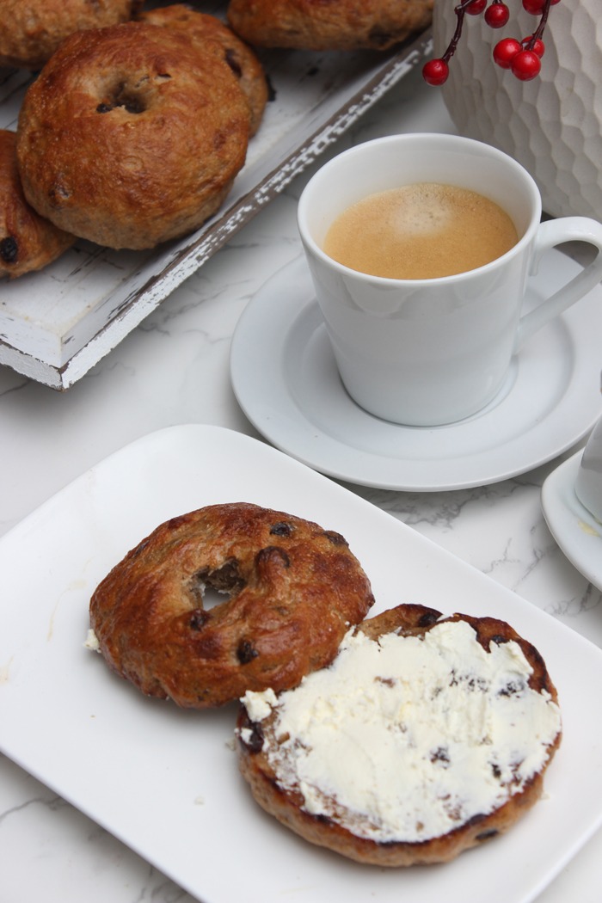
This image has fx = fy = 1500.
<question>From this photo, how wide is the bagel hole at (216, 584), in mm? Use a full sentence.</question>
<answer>The estimated width of the bagel hole at (216, 584) is 15 millimeters.</answer>
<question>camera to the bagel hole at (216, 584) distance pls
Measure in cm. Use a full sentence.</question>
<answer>The bagel hole at (216, 584) lies at roughly 44.8 centimeters from the camera.</answer>
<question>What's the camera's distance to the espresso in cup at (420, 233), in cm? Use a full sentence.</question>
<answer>Along the camera's viewing axis, the espresso in cup at (420, 233) is 49.4 centimeters out.</answer>
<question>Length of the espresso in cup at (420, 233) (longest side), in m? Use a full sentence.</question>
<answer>The longest measurement of the espresso in cup at (420, 233) is around 0.063 meters.</answer>
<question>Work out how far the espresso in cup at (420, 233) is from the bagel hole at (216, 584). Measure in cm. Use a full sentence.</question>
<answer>The segment joining the espresso in cup at (420, 233) and the bagel hole at (216, 584) has a length of 13.7 centimeters.</answer>
